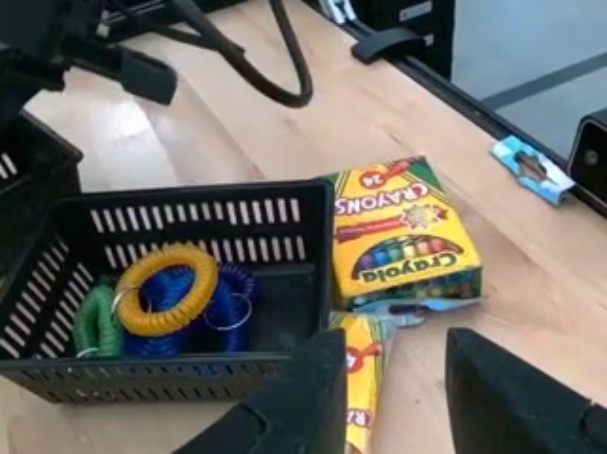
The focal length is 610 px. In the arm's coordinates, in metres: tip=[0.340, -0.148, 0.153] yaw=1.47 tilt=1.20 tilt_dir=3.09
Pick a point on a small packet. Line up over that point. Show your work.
Small packet: at (537, 167)
Spot straight below the gripper: below the image
Gap right in the image ≈ 0.093 m
Gap up in the image ≈ 0.257 m
Image right, in the arm's axes = (cos(yaw), sin(yaw)) = (cos(1.47), sin(1.47)) = (0.101, 0.995)
Image up, in the arm's axes = (-sin(yaw), cos(yaw)) = (-0.995, 0.101)
Move = gap right × image right + gap up × image up = 0.093 × (0.101, 0.995) + 0.257 × (-0.995, 0.101) = (-0.246, 0.118) m
Target = tip + move = (0.340, -0.148) + (-0.246, 0.118) = (0.094, -0.030) m
Distance to move = √((-0.246)² + 0.118²) = 0.273 m
Lined up to begin with (within 0.02 m)? 0.273 ≥ 0.02, so no
